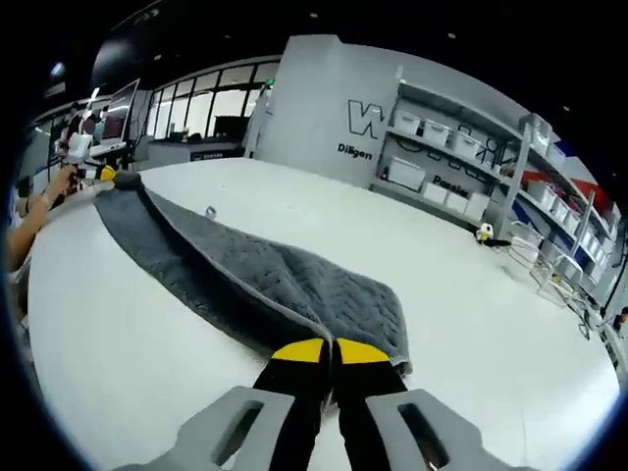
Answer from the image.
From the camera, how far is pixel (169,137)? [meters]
1.892

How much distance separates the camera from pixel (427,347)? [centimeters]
19.9

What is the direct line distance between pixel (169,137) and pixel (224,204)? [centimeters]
269.9

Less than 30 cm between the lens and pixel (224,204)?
no

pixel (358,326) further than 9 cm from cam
yes

